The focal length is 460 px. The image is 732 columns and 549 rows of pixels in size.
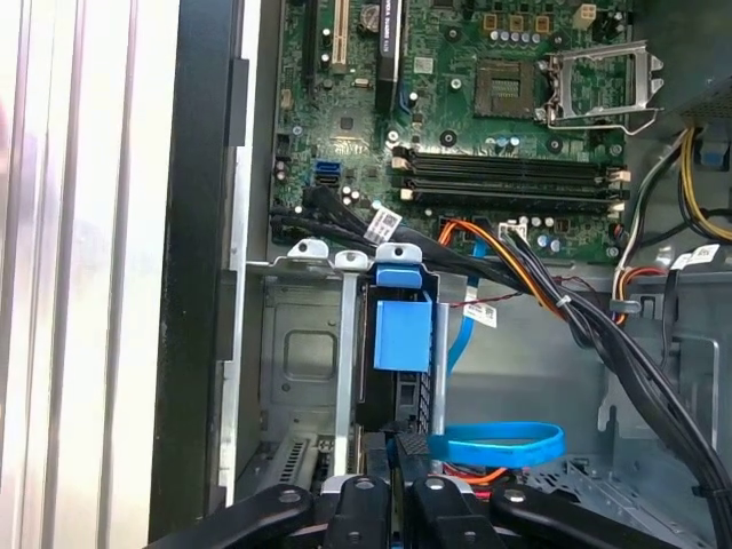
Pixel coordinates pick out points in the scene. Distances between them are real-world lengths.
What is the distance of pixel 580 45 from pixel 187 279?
1.040 feet

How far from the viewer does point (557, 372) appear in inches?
13.05

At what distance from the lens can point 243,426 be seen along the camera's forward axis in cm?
25.2

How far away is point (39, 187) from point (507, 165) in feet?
1.100

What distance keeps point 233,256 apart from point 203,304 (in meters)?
0.020

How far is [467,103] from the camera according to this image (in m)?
0.316

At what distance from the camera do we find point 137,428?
0.323 meters

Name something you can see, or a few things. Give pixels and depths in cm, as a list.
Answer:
- drive cage (309, 344): 32.5 cm
- disk (403, 332): 17.1 cm

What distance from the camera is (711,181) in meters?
0.329

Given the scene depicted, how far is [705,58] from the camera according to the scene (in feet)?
0.838

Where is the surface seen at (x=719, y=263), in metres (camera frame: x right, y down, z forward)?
(0.185, -0.009, 0.233)

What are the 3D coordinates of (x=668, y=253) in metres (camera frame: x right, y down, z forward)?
(0.220, -0.020, 0.324)

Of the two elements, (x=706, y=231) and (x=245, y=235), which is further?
(x=706, y=231)

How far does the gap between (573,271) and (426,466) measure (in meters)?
0.238

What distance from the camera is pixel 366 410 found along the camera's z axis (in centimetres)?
17.5

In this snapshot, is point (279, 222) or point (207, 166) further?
point (279, 222)

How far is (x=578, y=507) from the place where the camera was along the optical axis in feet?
0.336

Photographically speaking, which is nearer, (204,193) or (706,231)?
(204,193)
